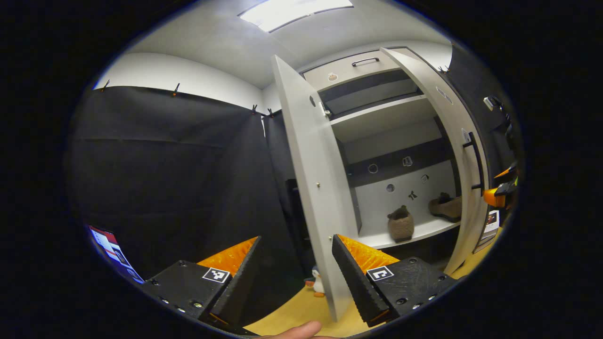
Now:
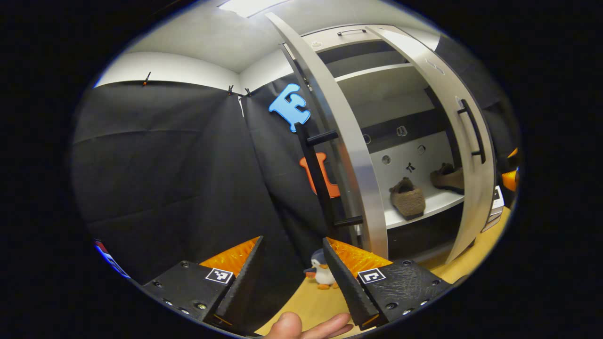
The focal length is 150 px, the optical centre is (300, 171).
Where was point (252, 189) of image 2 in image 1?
[266, 204]
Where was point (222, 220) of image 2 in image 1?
[235, 228]
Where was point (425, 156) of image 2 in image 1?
[427, 184]
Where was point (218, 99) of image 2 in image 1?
[243, 118]
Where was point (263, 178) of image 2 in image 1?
[277, 195]
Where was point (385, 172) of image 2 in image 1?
[387, 200]
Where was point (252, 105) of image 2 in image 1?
[273, 125]
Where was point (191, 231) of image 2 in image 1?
[207, 234]
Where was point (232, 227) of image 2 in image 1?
[243, 235]
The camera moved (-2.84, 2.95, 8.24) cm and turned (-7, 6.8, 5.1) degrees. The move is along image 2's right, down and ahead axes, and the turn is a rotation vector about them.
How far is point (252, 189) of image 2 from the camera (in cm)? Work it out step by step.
In image 1: (266, 204)
Lens distortion: too large to triangulate
Depth ≈ 79.1 cm
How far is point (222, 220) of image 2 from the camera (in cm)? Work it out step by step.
In image 1: (235, 228)
Lens distortion: too large to triangulate
Depth ≈ 58.2 cm
